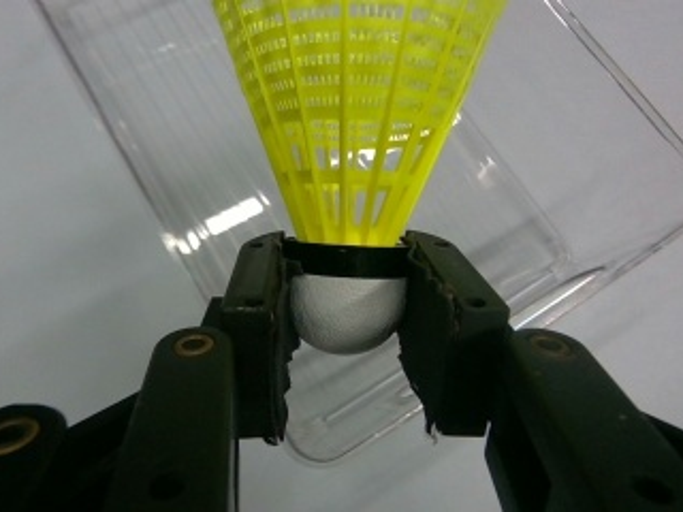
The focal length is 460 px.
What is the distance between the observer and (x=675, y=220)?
24.1 cm

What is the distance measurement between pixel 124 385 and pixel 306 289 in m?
0.141

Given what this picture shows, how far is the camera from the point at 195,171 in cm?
21.8

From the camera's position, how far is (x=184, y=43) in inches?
9.23

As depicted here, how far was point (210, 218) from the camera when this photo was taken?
0.213 m

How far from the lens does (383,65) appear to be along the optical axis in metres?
0.074

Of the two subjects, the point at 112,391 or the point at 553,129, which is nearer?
the point at 112,391

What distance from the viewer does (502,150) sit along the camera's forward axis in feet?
0.785

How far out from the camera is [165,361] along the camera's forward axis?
6.5 centimetres

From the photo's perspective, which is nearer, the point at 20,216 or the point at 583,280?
the point at 20,216

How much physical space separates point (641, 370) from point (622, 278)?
4.2 centimetres

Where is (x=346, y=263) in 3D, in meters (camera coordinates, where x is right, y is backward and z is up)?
(0.001, -0.088, -0.001)

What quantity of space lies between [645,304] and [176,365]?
232 millimetres

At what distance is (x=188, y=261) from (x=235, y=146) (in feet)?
0.201

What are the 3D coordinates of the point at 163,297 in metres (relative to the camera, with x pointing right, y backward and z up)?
(-0.080, -0.202, -0.019)

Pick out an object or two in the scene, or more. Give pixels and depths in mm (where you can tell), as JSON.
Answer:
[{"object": "shuttlecock", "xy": [357, 118], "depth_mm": 79}, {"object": "clear box", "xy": [598, 203]}]

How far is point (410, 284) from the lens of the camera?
0.094m

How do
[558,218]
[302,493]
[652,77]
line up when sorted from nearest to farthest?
[302,493] → [558,218] → [652,77]
